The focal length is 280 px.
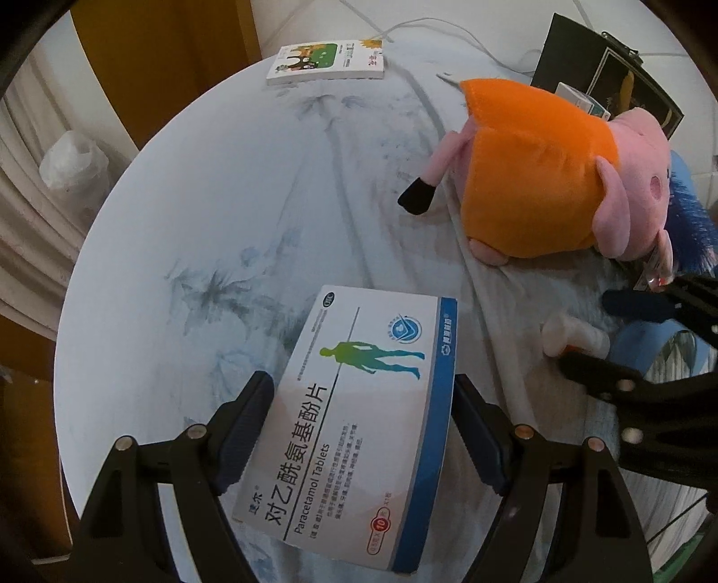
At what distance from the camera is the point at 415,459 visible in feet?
0.285

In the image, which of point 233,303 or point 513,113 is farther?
point 233,303

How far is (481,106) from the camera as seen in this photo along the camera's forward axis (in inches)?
4.01

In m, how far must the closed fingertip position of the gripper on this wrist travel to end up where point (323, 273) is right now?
0.069

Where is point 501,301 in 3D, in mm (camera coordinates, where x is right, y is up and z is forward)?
(91, 1, 160)

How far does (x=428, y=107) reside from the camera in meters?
0.245

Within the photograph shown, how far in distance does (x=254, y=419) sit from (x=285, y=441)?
1.5 centimetres

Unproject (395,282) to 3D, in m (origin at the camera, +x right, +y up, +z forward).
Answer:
(0.022, 0.013, 0.166)

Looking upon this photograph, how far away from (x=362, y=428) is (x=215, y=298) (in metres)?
0.127

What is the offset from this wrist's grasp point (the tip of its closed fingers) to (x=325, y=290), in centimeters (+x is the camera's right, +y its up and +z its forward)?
(-1.6, 4.1, 1.1)

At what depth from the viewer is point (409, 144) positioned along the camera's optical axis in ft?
0.707

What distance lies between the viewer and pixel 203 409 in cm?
13.8

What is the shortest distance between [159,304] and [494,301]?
0.231 metres

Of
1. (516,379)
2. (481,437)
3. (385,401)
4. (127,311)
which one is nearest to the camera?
(481,437)

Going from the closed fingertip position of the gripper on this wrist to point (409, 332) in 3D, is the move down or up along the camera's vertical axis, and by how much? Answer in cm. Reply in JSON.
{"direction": "up", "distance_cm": 2.2}

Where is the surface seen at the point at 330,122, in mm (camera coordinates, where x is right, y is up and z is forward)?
(-27, 179, 231)

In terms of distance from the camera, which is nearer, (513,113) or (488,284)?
(513,113)

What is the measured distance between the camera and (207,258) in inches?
6.91

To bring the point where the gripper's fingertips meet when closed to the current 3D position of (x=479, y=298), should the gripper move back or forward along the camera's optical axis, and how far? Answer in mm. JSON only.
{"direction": "forward", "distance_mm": 30}

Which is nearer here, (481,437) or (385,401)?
(481,437)

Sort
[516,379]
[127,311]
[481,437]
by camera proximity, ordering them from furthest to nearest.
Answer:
[127,311]
[516,379]
[481,437]

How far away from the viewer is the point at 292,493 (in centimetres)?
8.2

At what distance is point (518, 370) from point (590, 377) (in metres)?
0.047

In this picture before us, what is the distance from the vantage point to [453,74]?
0.291 m

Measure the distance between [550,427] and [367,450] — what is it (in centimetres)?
12.5

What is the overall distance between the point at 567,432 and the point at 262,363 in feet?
0.652

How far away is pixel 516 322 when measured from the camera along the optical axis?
0.507 feet
